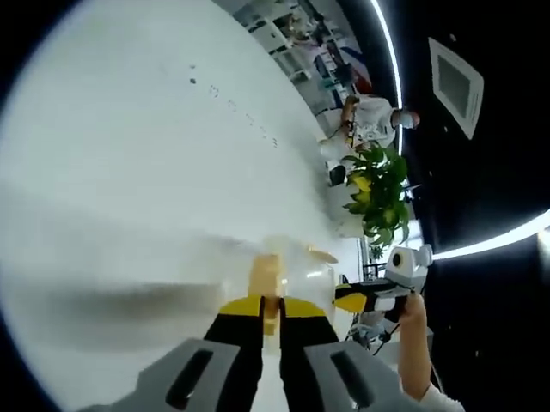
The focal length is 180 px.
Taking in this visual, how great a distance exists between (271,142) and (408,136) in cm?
529.7

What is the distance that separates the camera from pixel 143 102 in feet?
0.390

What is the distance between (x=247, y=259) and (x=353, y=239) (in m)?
1.131

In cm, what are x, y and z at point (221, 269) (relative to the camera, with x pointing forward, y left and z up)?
(17.4, 5.2, -5.8)

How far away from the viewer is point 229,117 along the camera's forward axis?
0.785ft

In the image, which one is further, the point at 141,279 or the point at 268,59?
the point at 268,59

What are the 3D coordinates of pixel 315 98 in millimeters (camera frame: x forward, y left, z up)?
(2189, -629, 1664)

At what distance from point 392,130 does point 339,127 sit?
45.2 cm

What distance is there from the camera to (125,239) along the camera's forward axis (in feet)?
0.321

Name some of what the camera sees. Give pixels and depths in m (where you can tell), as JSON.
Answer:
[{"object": "potted green plant", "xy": [378, 193], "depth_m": 0.469}, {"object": "container", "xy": [301, 270]}, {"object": "white table", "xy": [155, 154], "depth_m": 0.131}]

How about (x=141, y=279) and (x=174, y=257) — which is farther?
(x=174, y=257)

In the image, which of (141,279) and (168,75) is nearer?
(141,279)

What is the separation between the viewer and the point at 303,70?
210.2 cm

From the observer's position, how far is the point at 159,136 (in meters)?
0.136

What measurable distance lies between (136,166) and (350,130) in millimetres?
1215

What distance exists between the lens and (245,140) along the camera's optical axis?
10.34 inches

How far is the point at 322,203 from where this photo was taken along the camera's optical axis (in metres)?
0.571

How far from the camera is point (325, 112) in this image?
3.834 ft
